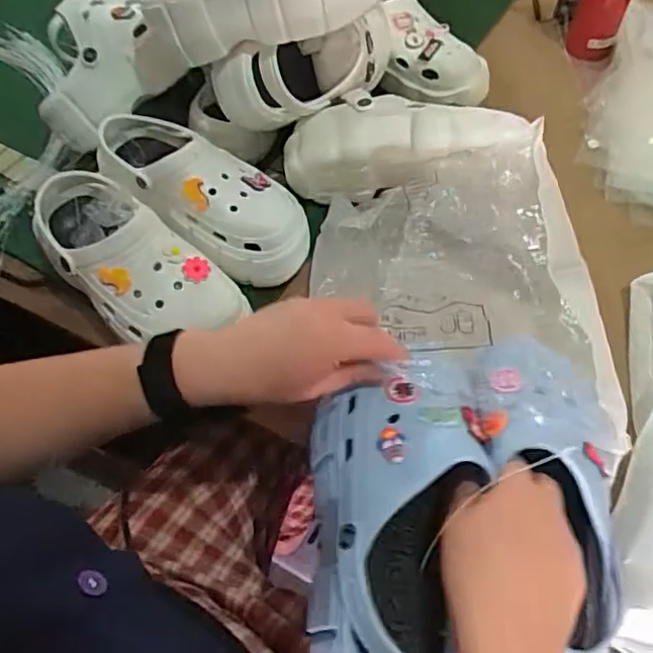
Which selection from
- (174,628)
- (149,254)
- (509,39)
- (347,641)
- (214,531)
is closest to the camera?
(174,628)

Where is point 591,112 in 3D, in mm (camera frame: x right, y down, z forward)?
(327, -263, 754)

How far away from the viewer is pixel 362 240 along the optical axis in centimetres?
62.1

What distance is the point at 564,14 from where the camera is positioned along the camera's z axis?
88.6cm

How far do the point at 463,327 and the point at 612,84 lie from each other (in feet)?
1.637

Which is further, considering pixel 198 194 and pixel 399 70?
pixel 399 70

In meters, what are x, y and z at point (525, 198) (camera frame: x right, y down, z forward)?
(0.189, -0.122, 0.584)

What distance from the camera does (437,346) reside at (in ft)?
1.550

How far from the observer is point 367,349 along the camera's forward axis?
41.2 cm

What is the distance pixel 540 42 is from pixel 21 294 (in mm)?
760

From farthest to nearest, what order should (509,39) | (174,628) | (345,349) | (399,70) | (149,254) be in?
1. (509,39)
2. (399,70)
3. (149,254)
4. (345,349)
5. (174,628)

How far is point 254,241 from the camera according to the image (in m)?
0.589

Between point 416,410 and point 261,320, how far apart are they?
0.414 ft

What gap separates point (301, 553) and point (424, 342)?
2.420 ft

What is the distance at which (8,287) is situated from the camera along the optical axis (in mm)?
649

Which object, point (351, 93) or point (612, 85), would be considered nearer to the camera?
point (351, 93)

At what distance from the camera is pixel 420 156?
617 millimetres

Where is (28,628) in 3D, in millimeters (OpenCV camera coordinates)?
(-126, 128, 259)

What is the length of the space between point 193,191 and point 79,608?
39.9cm

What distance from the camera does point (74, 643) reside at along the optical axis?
0.873 feet

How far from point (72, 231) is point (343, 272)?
0.259 m

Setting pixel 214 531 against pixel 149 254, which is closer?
pixel 149 254

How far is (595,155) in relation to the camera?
727mm
